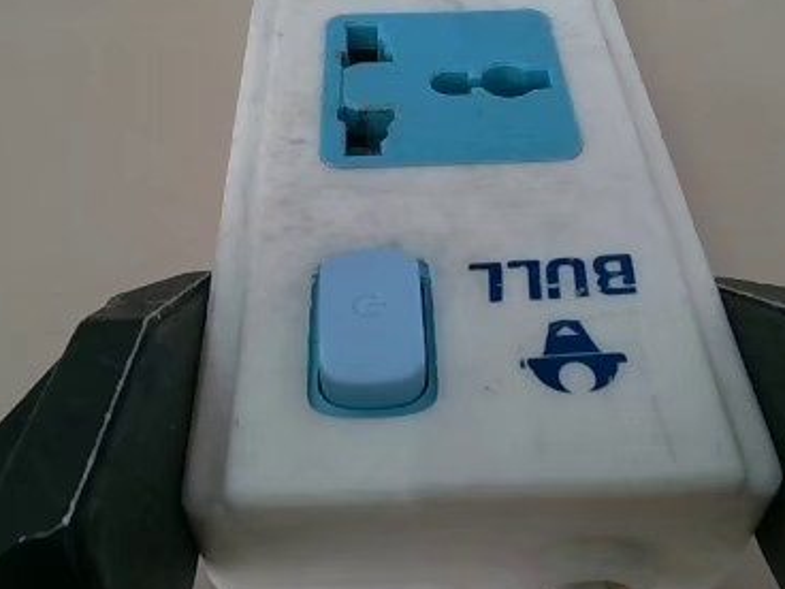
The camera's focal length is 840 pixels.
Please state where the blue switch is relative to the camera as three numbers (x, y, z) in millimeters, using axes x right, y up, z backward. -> (-2, -13, -79)
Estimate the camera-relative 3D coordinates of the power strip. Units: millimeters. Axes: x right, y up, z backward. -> (8, -16, -78)
